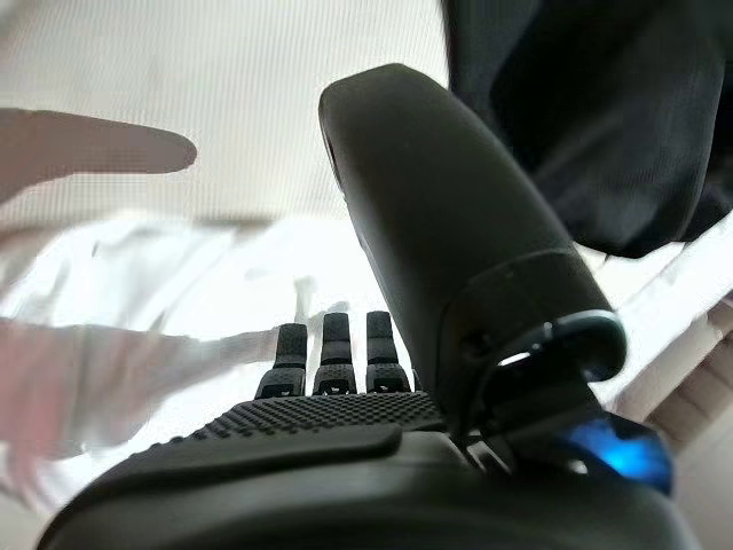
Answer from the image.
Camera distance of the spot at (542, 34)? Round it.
8 inches.

